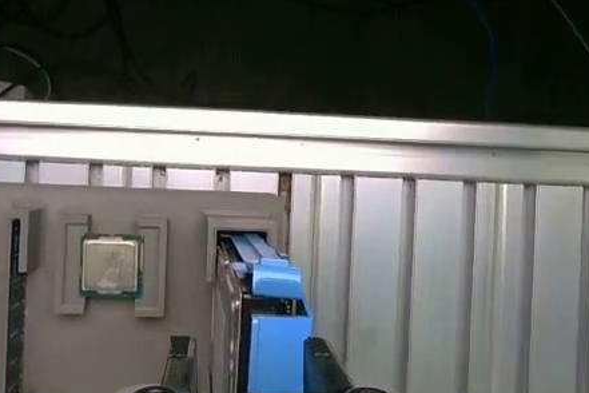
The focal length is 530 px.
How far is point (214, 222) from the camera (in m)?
0.297
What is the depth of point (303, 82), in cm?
118.0
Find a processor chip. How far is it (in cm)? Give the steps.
Pixel: (108, 255)
Opposite edges: (110, 295), (112, 235)
Apparent size = √((112 - 110)² + (295 - 235)²) = 60 px
True size ≈ 3.6 cm
Depth = focal length × true size / apparent size = 530 × 3.6 / 60 = 31.8 cm
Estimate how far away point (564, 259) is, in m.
0.340
